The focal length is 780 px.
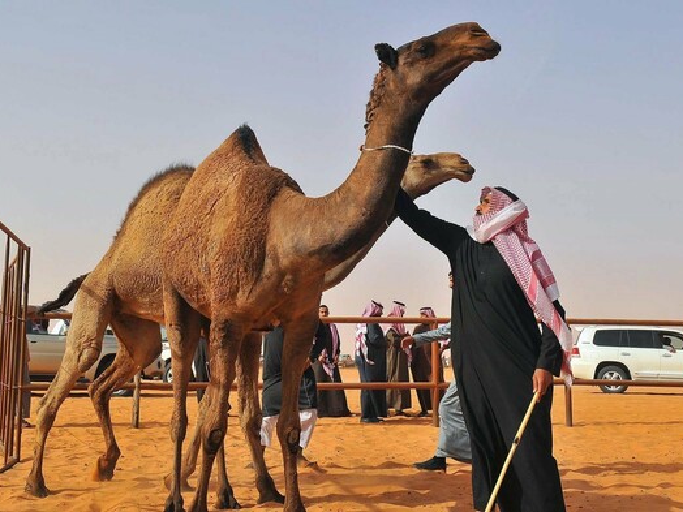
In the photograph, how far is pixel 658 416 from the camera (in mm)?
14549

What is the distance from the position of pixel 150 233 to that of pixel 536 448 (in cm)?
424

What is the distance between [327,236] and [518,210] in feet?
3.66

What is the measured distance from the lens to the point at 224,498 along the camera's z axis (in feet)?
19.7

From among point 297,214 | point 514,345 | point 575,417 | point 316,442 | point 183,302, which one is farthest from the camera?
point 575,417

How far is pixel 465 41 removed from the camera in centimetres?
413

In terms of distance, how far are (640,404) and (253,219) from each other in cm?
1481

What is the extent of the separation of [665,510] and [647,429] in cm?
620

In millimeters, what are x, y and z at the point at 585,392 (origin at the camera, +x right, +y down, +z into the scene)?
(6888, 3857, 22059)

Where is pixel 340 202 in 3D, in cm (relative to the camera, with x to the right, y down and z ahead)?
(0, -32, 465)

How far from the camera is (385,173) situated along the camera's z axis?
447cm

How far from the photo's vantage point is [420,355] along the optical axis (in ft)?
49.6

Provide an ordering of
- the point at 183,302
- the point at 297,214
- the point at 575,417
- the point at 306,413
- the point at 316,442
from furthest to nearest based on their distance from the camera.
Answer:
1. the point at 575,417
2. the point at 316,442
3. the point at 306,413
4. the point at 183,302
5. the point at 297,214

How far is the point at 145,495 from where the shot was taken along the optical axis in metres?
6.50

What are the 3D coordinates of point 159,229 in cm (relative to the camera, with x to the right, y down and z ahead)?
(-162, -23, 695)

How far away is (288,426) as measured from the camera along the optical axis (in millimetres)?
5441

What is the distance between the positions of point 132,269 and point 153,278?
0.31 m

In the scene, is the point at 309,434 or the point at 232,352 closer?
the point at 232,352

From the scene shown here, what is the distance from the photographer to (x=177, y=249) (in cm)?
573

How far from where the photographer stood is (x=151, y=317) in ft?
23.1

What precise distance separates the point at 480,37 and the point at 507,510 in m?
2.49

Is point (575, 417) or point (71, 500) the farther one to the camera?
point (575, 417)

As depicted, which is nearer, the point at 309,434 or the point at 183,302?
the point at 183,302
